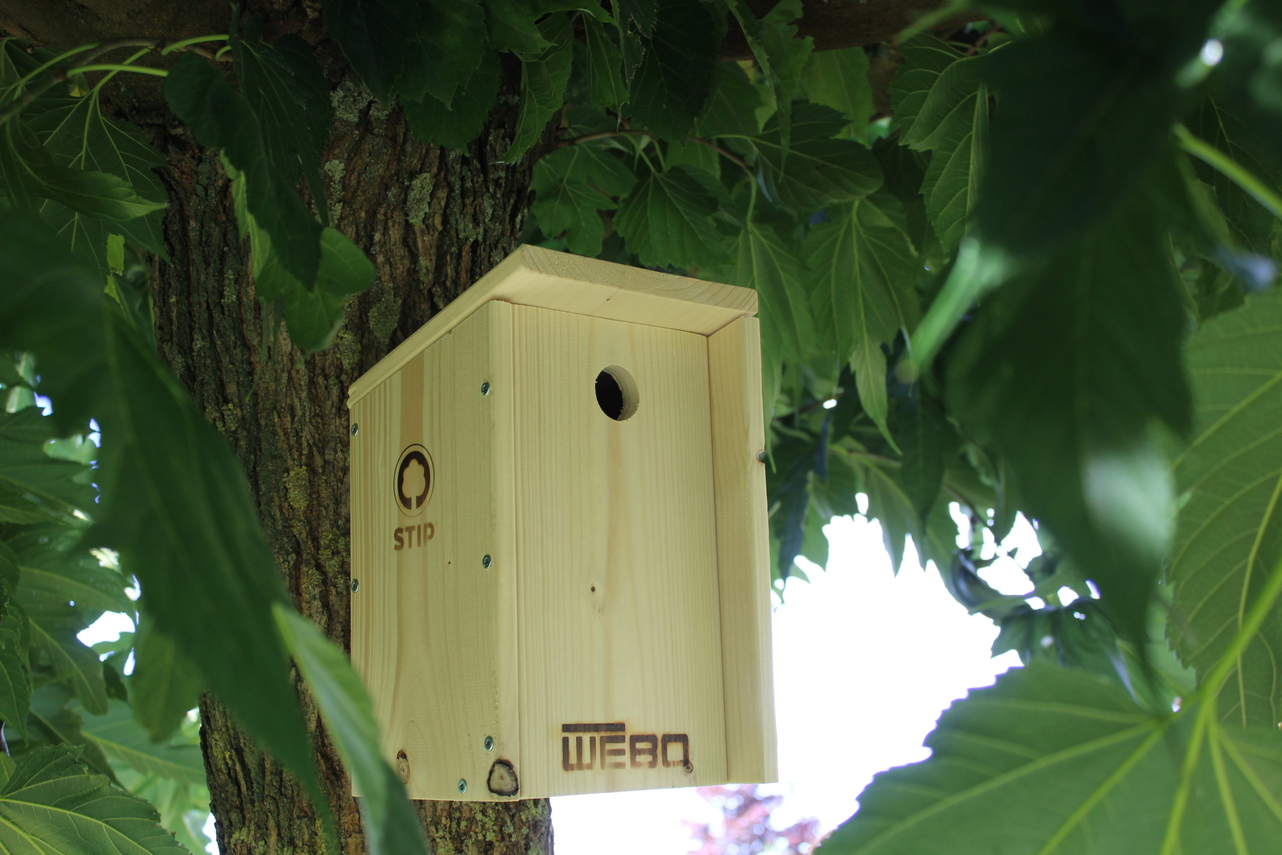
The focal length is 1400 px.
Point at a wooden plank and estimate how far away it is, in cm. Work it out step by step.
Location: (432, 568)
Edges: (432, 349), (436, 799)
Size in the image = √((436 − 432)² + (799 − 349)²) = 450 px
Physical size ≈ 25.2 cm
Distance = focal length × physical size / size in the image = 1400 × 25.2 / 450 = 78.4 cm
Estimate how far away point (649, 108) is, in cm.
77.5
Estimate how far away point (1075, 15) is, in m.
0.374
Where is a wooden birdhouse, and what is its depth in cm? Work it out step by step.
Location: (564, 539)
Edges: (557, 792), (576, 258)
Size in the image = √((576 − 557)² + (792 − 258)²) = 534 px
Physical size ≈ 30.0 cm
Distance = focal length × physical size / size in the image = 1400 × 30.0 / 534 = 78.7 cm
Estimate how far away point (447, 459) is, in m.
0.790
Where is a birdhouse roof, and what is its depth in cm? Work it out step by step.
Location: (578, 296)
Edges: (351, 385), (755, 292)
Size in the image = √((755 − 351)² + (385 − 292)²) = 415 px
Physical size ≈ 23.2 cm
Distance = focal length × physical size / size in the image = 1400 × 23.2 / 415 = 78.3 cm
